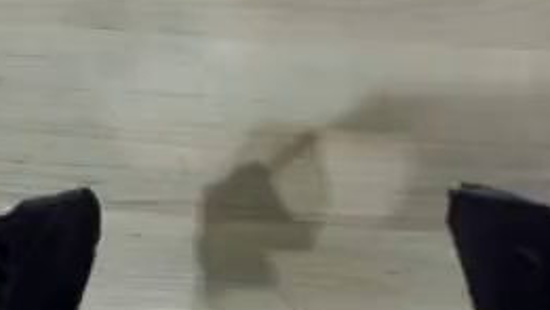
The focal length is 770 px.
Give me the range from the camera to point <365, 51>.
15.0 inches
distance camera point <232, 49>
15.1 inches
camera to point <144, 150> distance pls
15.2 inches
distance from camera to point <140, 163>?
15.2 inches
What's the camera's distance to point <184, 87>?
15.2 inches
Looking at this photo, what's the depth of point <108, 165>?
15.2 inches
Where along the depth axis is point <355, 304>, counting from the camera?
14.9 inches
